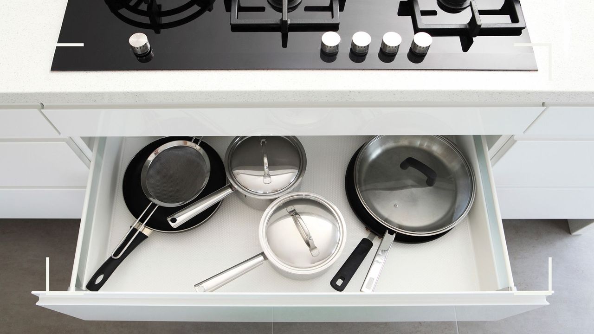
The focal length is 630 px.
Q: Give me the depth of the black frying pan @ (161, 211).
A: 1.21 m or so.
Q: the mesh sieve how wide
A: Just about 0.13 m.
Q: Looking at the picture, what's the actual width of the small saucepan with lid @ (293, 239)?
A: About 0.16 m across.
